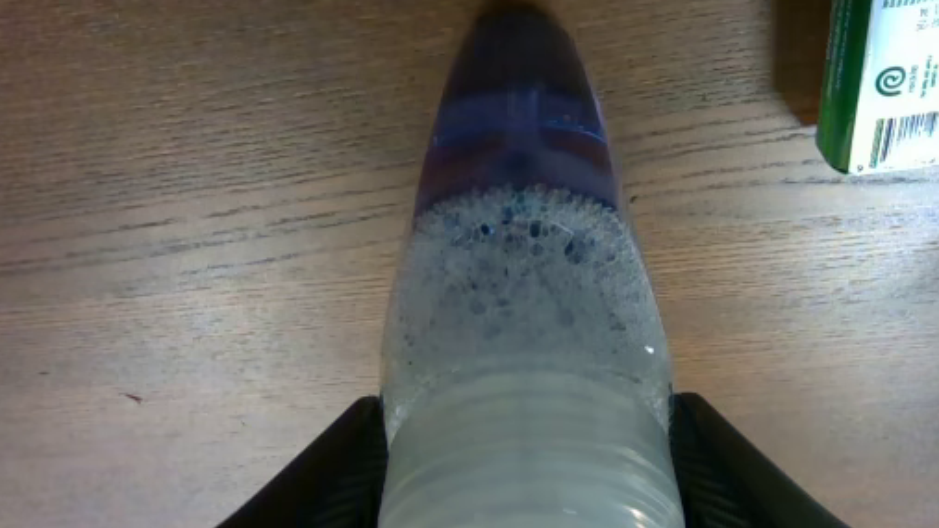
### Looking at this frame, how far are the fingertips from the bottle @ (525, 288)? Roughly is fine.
3 cm

